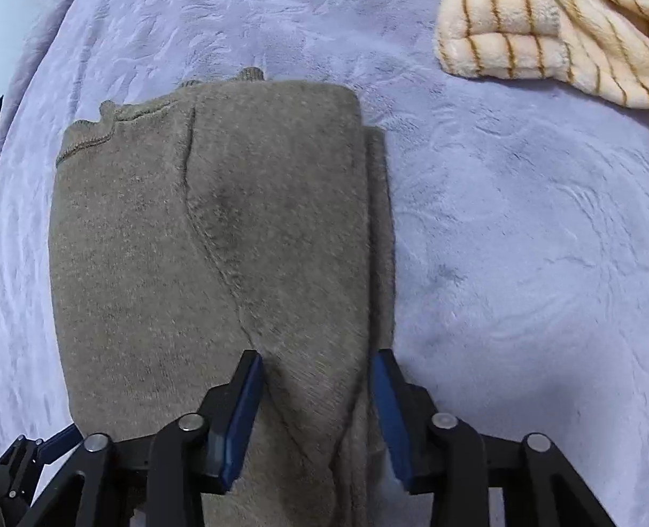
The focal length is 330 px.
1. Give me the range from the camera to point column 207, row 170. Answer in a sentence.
Measured from the camera, point column 207, row 170 is 4.8 in away.
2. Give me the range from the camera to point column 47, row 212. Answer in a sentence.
Measured from the camera, point column 47, row 212 is 10.0 in away.
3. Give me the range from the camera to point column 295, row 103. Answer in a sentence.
Measured from the camera, point column 295, row 103 is 4.8 in away.
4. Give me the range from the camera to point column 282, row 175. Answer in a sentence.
Measured from the camera, point column 282, row 175 is 4.7 in away.
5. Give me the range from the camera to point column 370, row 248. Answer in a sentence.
Measured from the camera, point column 370, row 248 is 5.3 in away.
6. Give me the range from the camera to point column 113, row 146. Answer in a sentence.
Measured from the camera, point column 113, row 146 is 6.2 in away.
